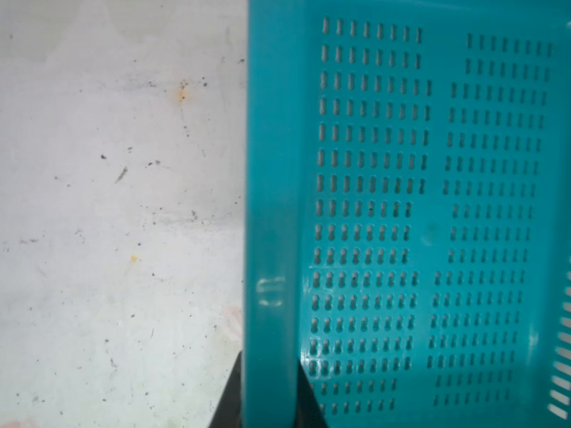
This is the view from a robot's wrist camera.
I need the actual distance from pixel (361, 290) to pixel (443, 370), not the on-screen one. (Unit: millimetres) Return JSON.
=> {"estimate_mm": 82}
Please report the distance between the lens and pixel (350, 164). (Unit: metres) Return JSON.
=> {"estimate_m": 0.149}
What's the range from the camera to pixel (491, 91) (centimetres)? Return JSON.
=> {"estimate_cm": 16.6}
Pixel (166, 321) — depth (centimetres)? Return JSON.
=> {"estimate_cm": 15.2}
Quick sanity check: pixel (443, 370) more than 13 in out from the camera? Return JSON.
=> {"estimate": false}
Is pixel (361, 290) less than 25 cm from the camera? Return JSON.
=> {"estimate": true}
